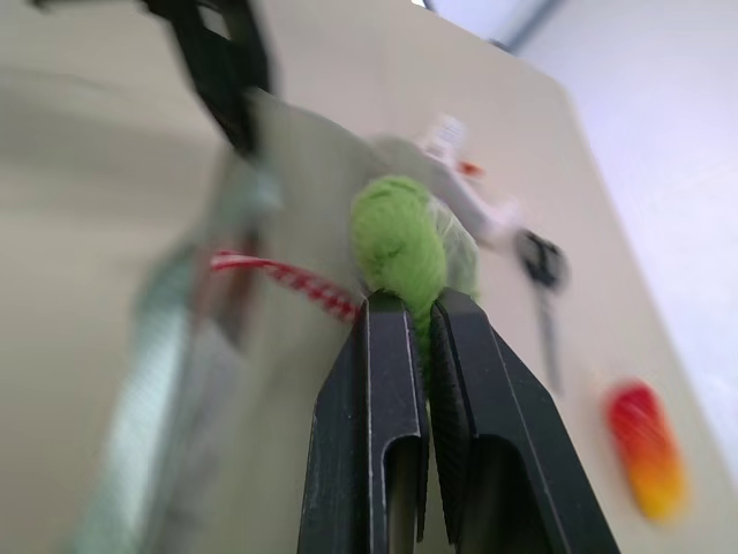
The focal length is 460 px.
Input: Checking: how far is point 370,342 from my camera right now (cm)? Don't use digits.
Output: seven centimetres
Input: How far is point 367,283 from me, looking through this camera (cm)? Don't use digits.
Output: ten centimetres
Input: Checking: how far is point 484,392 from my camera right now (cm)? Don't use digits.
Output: six centimetres
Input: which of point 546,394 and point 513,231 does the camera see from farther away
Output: point 513,231
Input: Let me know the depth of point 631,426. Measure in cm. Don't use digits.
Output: forty centimetres
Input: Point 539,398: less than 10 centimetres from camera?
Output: yes
